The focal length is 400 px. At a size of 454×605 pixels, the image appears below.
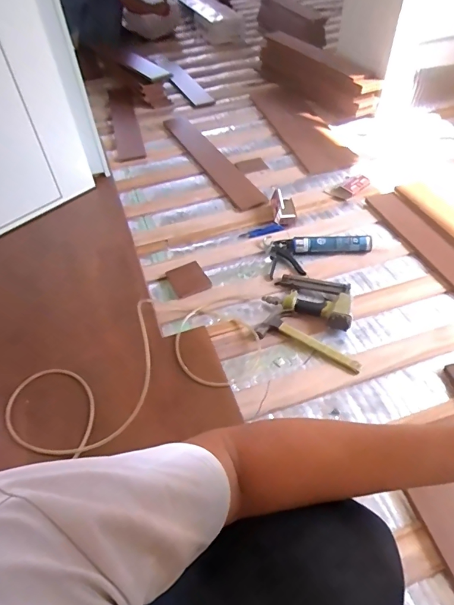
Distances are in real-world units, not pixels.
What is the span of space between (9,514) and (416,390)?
1.04 meters

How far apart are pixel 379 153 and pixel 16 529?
2057mm

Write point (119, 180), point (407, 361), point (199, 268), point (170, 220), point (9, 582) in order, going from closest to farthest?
point (9, 582) < point (407, 361) < point (199, 268) < point (170, 220) < point (119, 180)

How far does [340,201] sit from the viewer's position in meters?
1.65

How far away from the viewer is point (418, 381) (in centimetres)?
105.7

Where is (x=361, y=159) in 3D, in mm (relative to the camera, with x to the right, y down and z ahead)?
(621, -659, 1848)

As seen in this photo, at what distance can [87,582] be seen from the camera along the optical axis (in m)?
0.21

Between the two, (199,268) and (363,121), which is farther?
(363,121)

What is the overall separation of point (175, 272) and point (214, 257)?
170 mm

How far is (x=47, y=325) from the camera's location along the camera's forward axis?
1.50m

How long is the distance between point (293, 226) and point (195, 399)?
821 millimetres

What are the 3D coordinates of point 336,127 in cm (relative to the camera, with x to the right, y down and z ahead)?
(58.6, -94.1, 215.5)

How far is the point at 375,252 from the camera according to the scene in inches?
55.01

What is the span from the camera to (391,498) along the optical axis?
86.0cm

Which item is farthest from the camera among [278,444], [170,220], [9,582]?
[170,220]

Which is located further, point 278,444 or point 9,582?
point 278,444

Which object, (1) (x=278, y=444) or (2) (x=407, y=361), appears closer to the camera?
(1) (x=278, y=444)

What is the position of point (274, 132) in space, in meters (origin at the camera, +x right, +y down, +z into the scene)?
(0.255, -0.919, 2.163)

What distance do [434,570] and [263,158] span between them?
5.646ft

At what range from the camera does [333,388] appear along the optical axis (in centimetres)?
104.9

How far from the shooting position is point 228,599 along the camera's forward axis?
0.38 meters

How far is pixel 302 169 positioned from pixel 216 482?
68.35 inches

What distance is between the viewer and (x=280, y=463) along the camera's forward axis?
0.39 meters
